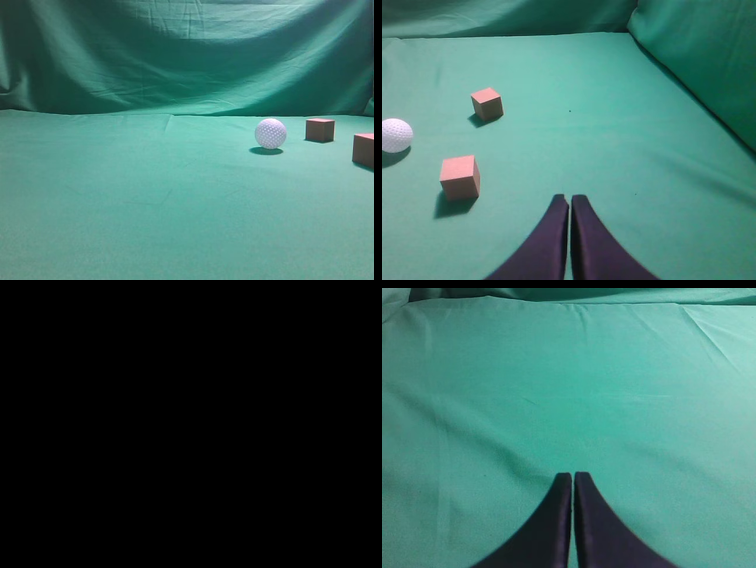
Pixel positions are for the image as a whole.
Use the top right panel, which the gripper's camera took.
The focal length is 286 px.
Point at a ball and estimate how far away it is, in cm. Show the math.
Pixel: (395, 134)
Endpoints: (397, 119), (397, 152)
Size in the image = 152 - 119 = 33 px
True size: about 3.8 cm
Distance = focal length * true size / size in the image = 286 * 3.8 / 33 = 32.9 cm
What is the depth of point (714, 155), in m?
0.32
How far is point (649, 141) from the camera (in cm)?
34.3
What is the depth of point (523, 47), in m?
0.59
